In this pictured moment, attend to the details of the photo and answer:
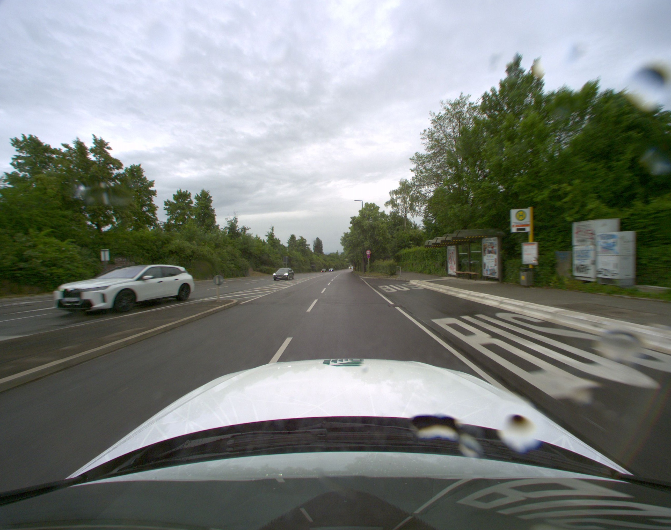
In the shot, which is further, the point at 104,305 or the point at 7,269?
the point at 7,269

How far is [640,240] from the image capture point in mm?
7772

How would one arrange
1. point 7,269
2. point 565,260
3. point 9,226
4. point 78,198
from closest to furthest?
point 565,260 → point 7,269 → point 9,226 → point 78,198

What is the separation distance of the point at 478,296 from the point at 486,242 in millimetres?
5429

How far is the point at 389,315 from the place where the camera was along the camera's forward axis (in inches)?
295

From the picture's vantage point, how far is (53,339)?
4.81m

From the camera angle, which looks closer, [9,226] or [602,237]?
[602,237]

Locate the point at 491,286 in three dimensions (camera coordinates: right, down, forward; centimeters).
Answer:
(689, 104, 1146)

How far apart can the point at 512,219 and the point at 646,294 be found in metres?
4.48

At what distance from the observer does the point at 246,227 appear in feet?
155

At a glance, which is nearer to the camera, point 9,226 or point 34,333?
point 34,333

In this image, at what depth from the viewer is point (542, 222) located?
33.5ft

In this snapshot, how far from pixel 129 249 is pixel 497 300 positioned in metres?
29.5

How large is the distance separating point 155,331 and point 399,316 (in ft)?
20.2

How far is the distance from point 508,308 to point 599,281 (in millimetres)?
3697

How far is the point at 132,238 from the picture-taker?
23.8 meters

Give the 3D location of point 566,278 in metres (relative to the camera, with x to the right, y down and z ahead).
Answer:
(8.07, 0.54, 8.95)

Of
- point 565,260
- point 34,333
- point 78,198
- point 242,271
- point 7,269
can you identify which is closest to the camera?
point 34,333

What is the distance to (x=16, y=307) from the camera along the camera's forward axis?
1038cm

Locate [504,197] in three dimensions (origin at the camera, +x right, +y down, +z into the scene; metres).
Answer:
(7.45, -2.97, 11.36)

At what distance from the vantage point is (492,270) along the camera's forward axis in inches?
511

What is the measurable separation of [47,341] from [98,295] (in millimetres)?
4263

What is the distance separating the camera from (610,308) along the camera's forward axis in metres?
5.77
